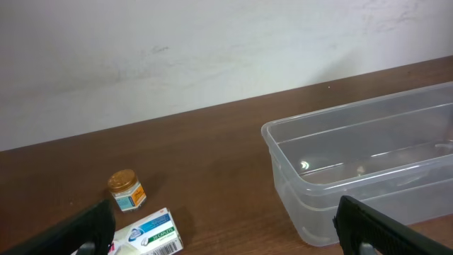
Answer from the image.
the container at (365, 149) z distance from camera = 34.8 cm.
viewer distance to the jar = 31.4 cm.
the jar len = 5.9 cm.
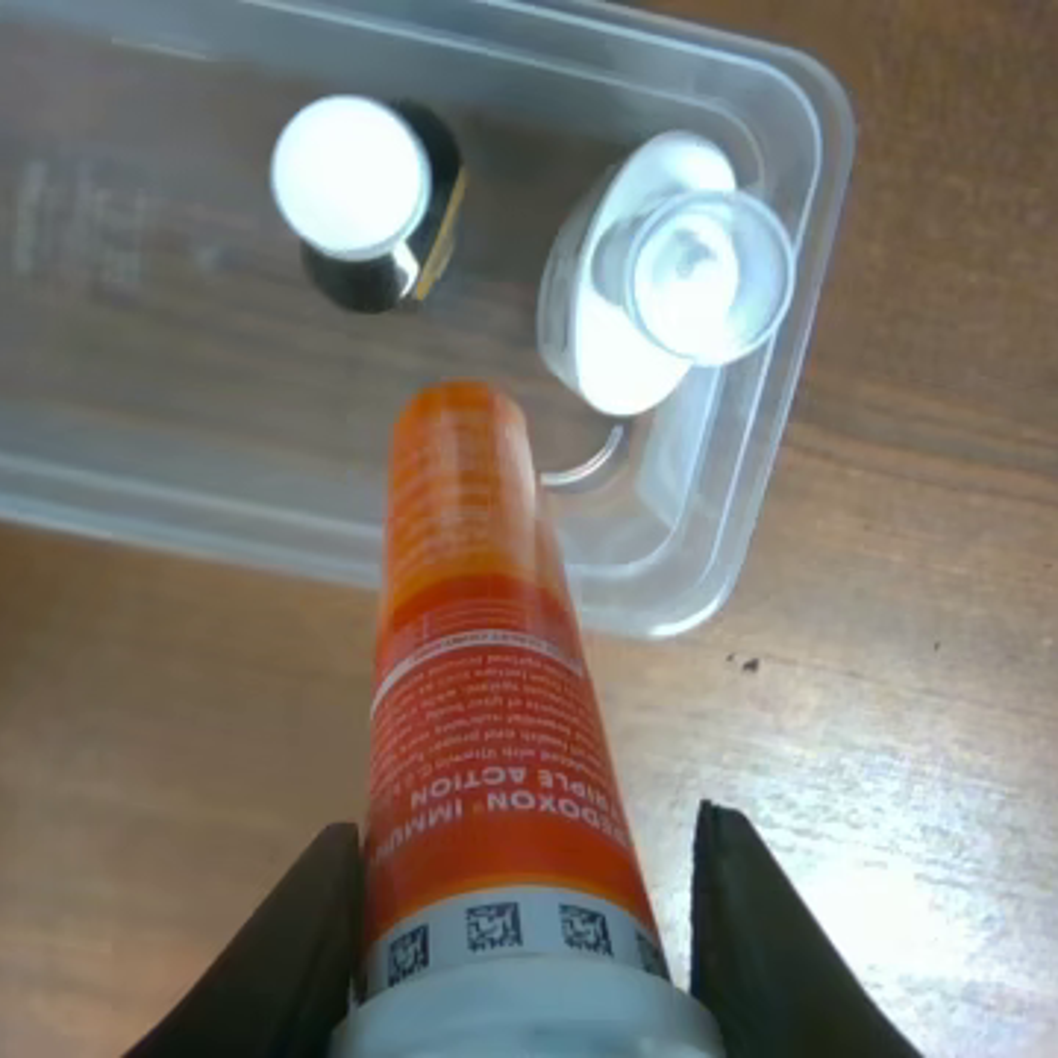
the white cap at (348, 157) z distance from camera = 18.8 cm.
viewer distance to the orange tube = 7.7 cm.
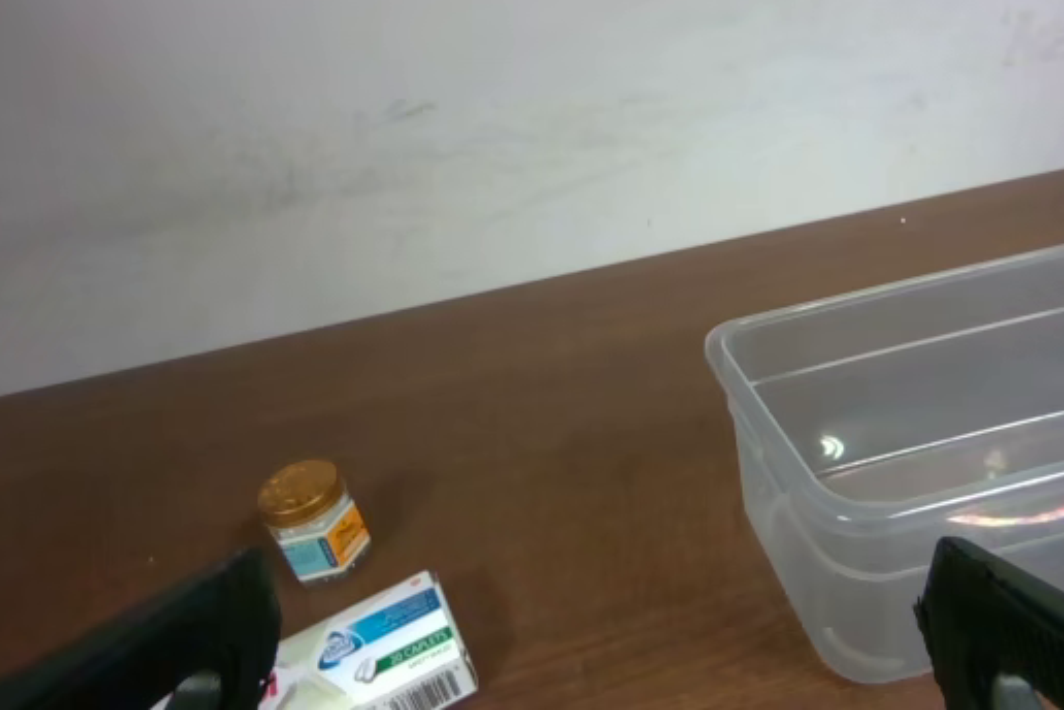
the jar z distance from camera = 31.4 cm.
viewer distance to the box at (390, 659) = 25.4 cm.
